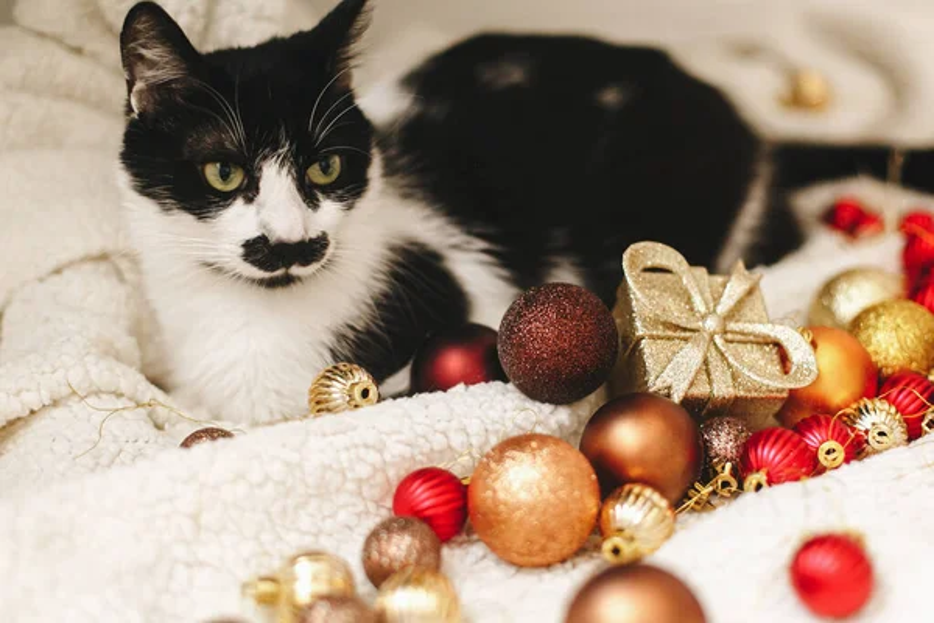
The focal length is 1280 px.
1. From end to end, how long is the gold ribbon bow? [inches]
3.7 inches
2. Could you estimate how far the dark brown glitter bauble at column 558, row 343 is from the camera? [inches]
20.7 inches
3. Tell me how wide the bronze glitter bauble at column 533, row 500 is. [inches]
2.0 inches
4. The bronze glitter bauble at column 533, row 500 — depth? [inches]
18.9 inches
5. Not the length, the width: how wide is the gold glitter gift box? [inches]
2.6 inches
